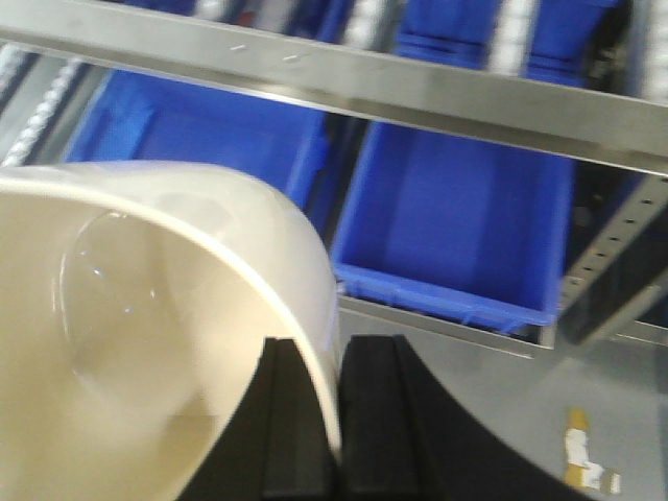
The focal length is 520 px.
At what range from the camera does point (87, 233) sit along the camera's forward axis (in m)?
0.154

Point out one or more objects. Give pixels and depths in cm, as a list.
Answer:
- white bin (137, 346): 16.8 cm

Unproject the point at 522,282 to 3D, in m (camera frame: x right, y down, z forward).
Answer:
(0.313, 0.080, 0.849)

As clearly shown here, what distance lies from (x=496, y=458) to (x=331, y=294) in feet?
0.215

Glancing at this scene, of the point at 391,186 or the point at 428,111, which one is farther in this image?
the point at 391,186

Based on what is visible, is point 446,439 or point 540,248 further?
point 540,248

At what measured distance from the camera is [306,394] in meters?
0.090

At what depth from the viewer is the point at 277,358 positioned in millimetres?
99

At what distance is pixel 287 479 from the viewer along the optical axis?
0.072 metres

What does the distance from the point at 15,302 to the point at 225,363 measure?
0.063 metres

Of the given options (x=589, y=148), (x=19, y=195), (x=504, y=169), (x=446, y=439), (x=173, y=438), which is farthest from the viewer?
(x=504, y=169)

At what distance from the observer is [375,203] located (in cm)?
89.2

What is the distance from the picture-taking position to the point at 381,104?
0.526 m

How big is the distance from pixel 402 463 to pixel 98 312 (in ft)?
0.403

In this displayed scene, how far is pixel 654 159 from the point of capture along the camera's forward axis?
0.482 meters

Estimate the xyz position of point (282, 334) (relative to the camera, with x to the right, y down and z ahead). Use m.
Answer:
(-0.015, 0.031, 0.161)

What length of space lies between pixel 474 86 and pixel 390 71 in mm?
81

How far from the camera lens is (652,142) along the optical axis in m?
0.471
